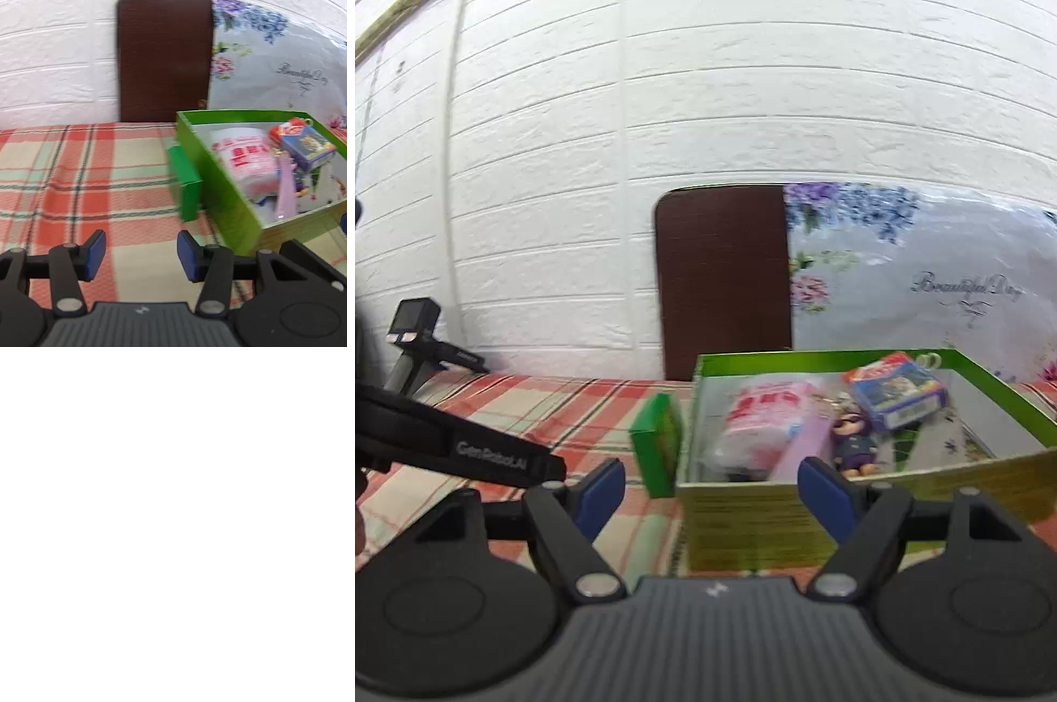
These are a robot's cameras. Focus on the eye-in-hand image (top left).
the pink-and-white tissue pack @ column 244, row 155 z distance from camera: 10.4 in
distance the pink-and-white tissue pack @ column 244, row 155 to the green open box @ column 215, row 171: 1.8 in
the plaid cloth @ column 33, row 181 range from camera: 11.1 in
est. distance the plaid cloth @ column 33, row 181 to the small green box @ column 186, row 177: 8.0 in
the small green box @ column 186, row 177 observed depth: 9.2 in
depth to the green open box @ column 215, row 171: 9.8 in
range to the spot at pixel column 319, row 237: 10.4 in
